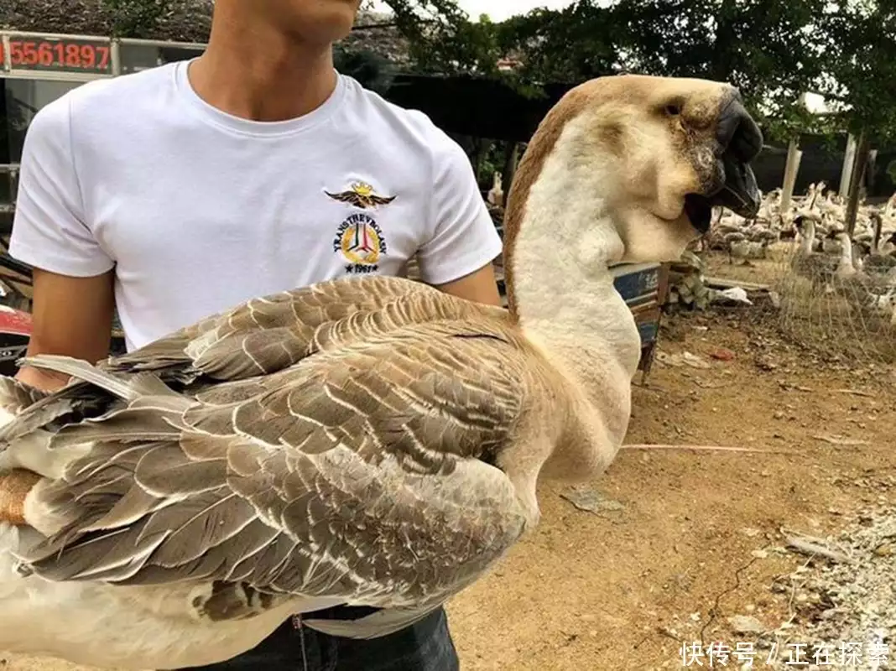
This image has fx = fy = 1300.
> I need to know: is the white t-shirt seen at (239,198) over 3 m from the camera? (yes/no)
no
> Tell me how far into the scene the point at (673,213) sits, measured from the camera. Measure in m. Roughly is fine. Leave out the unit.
1.2
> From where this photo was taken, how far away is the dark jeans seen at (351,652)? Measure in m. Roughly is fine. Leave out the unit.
1.4
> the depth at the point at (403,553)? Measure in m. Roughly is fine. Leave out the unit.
1.2
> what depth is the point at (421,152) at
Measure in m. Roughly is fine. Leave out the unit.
1.4
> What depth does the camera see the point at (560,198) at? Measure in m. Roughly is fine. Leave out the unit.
1.3
